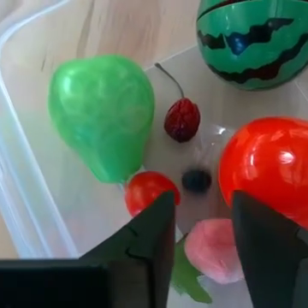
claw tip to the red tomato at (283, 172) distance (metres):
0.03
